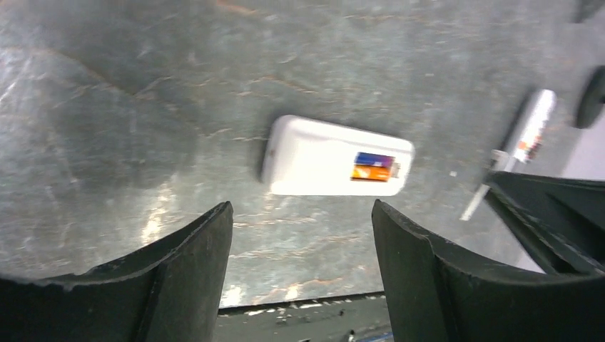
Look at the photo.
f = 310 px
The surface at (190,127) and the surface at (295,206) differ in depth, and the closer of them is the surface at (190,127).
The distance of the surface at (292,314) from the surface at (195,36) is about 22 cm.
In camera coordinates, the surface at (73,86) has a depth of 13 cm.
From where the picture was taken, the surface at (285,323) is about 26 cm away.
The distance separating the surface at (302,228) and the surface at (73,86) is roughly 16 cm.
